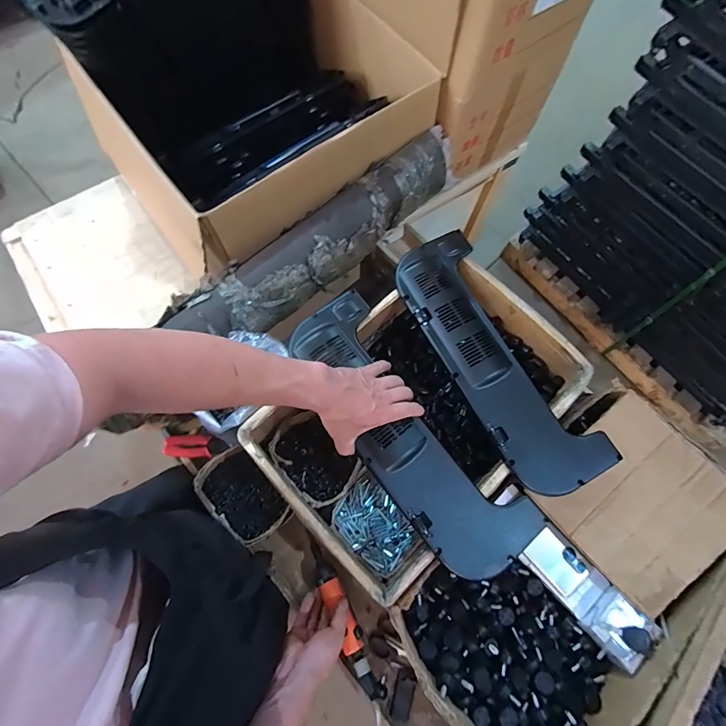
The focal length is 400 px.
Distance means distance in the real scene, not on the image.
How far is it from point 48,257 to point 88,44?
0.476m

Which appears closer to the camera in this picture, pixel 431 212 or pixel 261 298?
pixel 261 298

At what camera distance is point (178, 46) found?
81.5 centimetres

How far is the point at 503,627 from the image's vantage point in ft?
2.131

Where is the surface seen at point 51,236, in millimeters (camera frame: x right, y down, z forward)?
(-762, -310, 968)

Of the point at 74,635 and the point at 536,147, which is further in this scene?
the point at 536,147

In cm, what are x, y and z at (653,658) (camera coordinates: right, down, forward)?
(43.8, 44.6, 59.7)

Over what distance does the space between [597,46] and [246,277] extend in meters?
2.166

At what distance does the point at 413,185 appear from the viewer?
81.4 cm

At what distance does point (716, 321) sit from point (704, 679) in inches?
48.14

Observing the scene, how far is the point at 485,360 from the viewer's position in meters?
0.661

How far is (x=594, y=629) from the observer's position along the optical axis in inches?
24.42

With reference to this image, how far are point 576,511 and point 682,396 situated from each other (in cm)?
119.3

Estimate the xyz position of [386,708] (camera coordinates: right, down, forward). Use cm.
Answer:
(4.1, 60.5, 69.2)

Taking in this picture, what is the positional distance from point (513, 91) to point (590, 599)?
0.996 metres

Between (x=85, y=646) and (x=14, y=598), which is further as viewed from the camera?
(x=85, y=646)

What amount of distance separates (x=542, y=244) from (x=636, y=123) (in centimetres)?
58.3

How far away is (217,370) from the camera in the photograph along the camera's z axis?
0.427 meters

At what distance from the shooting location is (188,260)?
1.109 metres

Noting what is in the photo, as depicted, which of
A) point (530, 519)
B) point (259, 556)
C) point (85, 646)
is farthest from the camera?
point (530, 519)

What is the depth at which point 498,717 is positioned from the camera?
0.576m

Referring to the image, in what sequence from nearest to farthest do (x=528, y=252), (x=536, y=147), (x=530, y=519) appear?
(x=530, y=519) → (x=528, y=252) → (x=536, y=147)

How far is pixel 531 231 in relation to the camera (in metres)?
1.610
